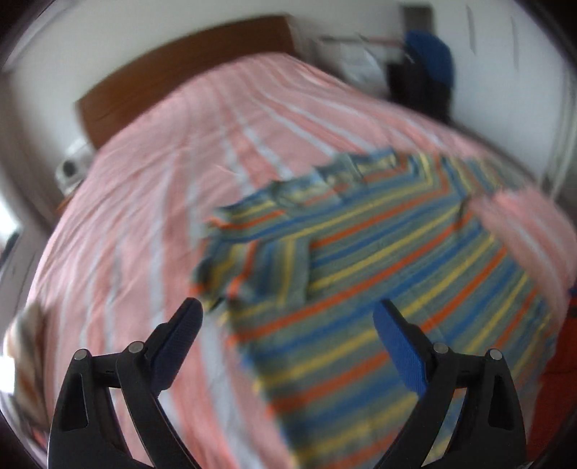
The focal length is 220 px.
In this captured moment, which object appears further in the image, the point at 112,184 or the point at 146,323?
the point at 112,184

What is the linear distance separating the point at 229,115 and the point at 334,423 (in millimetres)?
988

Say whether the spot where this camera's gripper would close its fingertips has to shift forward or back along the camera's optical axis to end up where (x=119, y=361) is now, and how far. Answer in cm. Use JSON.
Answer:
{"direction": "back", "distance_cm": 7.7}

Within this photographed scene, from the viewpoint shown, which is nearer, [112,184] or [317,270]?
[317,270]

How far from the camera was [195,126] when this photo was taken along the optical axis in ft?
2.675

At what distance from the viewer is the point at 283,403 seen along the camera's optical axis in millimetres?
162

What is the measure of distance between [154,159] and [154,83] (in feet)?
3.456

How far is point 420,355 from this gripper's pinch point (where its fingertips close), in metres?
0.085

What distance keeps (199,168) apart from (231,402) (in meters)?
0.502

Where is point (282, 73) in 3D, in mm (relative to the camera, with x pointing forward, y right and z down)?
(1129, -24, -1042)

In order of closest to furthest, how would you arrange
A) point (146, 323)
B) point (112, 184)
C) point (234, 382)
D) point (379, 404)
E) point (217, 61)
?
1. point (379, 404)
2. point (234, 382)
3. point (146, 323)
4. point (112, 184)
5. point (217, 61)

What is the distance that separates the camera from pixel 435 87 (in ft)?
4.118

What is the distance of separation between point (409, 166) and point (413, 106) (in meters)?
1.718

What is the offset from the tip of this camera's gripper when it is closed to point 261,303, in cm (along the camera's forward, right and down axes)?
(10.8, -2.6, 3.9)

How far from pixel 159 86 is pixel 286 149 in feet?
4.676

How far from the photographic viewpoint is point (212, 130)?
2.339 ft

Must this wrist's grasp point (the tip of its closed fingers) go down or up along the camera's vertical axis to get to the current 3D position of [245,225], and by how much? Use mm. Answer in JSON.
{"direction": "up", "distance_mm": 53}

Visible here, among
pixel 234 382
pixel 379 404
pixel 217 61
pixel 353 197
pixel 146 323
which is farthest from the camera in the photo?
pixel 217 61

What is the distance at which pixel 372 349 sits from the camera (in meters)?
0.182

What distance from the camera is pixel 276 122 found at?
63.0 centimetres

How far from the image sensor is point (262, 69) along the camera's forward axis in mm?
1123

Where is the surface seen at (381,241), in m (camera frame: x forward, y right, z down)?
(0.265, 0.121, 0.005)

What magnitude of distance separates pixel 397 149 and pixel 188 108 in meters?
1.203

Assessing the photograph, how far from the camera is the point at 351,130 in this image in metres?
0.498

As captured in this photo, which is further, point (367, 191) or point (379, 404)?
point (367, 191)

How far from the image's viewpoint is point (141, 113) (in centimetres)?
117.8

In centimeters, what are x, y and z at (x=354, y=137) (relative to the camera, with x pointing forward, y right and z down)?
(46.8, 16.1, -23.5)
